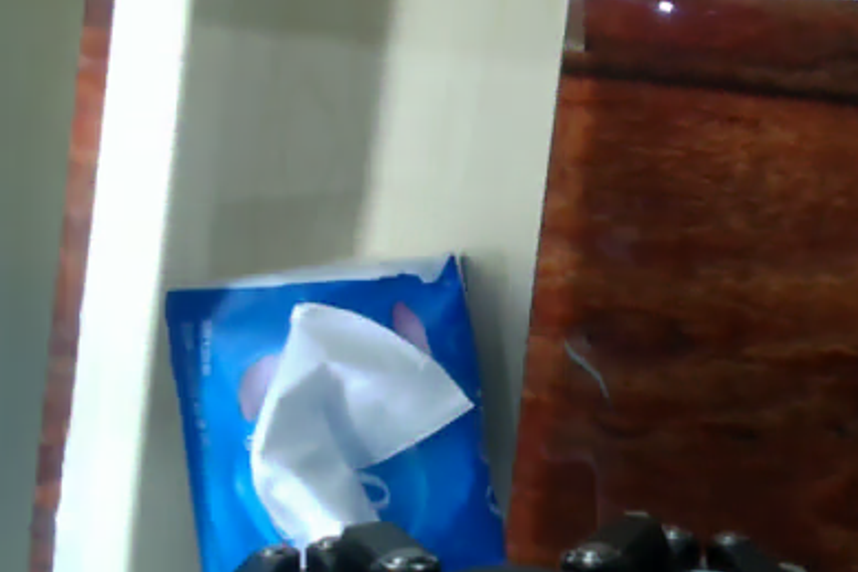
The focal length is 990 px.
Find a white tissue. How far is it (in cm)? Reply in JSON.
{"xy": [362, 396], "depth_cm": 29.9}
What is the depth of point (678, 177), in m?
0.603
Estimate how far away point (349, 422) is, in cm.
30.2
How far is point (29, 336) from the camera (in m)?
0.313
